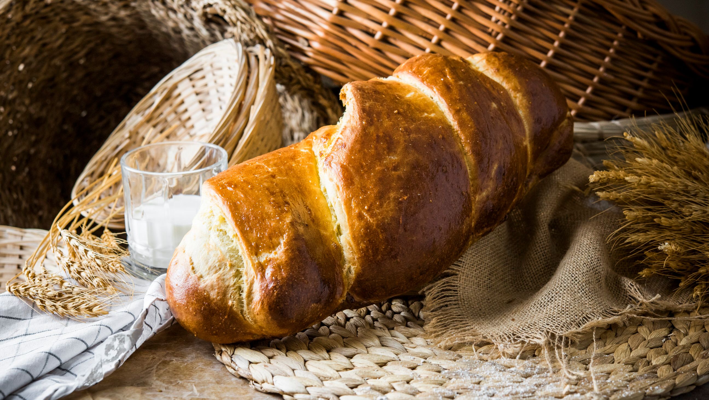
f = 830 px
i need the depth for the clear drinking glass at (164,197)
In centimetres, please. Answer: 59.6 centimeters.
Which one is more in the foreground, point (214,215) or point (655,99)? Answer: Closer: point (214,215)
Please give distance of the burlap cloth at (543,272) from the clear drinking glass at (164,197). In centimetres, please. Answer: They're about 27.6 centimeters apart.
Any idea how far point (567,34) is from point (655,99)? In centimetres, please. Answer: Approximately 11.2 centimeters.
